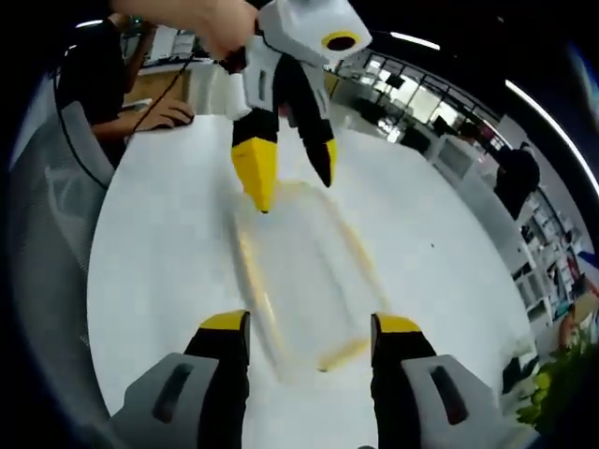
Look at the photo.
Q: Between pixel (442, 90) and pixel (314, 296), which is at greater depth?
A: pixel (442, 90)
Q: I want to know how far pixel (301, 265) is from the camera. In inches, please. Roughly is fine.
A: 9 inches
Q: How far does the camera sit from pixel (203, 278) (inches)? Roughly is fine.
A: 7 inches
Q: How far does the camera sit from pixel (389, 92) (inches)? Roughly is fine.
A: 150 inches
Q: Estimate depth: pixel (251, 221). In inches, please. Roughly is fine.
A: 10 inches
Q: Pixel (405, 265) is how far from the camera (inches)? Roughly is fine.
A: 12 inches
